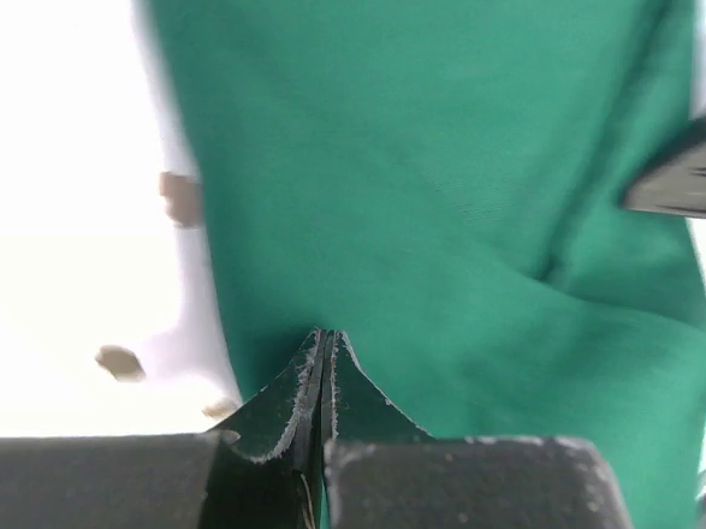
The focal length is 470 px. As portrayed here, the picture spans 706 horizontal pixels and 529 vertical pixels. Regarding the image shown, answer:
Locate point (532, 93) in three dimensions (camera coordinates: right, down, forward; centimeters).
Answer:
(7.7, -7.3, 19.8)

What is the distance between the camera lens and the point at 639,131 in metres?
0.240

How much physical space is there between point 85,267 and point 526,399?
19.6 cm

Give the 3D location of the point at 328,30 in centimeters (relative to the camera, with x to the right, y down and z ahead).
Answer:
(-0.7, -6.8, 13.5)

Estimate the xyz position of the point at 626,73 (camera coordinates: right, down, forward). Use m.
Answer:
(0.136, -0.095, 0.230)

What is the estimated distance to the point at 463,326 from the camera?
21.1cm

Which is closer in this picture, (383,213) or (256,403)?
(256,403)

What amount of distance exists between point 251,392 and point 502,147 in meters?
0.141

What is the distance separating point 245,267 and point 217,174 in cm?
2.9

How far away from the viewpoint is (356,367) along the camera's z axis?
0.361 ft

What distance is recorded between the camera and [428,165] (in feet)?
0.586

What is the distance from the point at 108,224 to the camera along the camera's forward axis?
114 mm

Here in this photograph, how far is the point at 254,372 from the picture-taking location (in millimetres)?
150

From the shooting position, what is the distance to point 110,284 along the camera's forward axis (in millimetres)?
118

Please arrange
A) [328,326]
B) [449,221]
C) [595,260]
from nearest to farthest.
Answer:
[328,326], [449,221], [595,260]

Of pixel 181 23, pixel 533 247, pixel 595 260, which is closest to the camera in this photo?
pixel 181 23

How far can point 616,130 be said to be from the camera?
237mm

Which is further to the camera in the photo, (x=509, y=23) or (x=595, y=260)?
(x=595, y=260)

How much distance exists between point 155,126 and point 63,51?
0.024 meters

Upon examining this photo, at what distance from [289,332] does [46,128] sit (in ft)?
0.289

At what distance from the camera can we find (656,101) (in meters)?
0.241

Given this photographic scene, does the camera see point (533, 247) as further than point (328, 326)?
Yes

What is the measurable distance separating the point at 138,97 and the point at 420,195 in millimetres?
105
